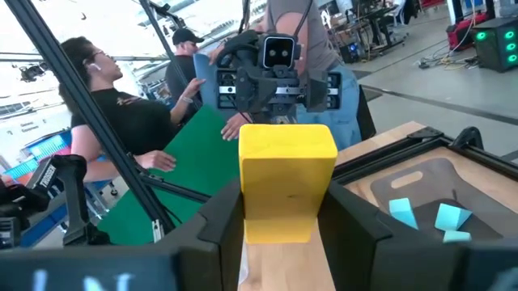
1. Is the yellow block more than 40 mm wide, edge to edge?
Nope
